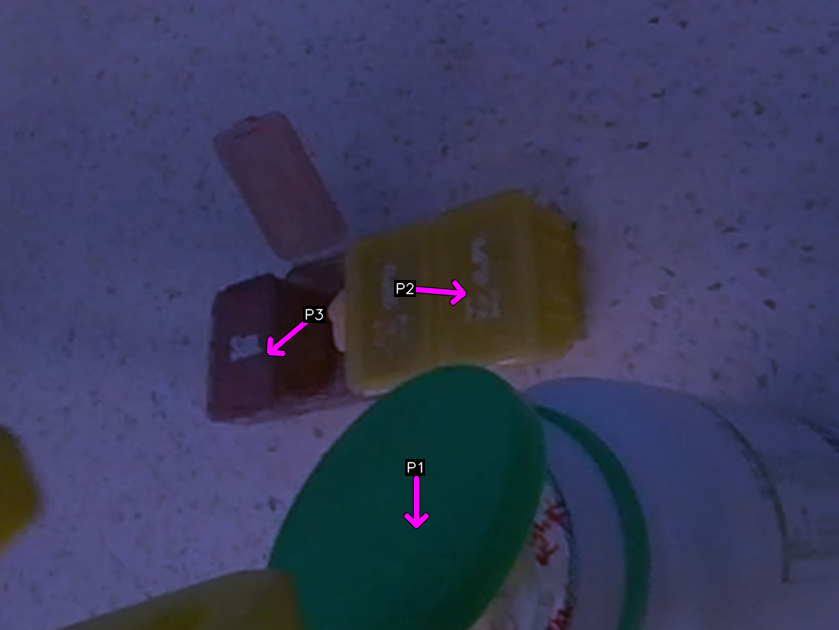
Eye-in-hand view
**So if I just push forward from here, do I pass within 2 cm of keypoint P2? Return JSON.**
{"answer": false}

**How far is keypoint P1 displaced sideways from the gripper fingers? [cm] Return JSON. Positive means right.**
{"right_cm": -1.8}

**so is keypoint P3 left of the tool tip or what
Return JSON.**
{"answer": true}

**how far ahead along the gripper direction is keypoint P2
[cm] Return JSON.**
{"answer_cm": 13.8}

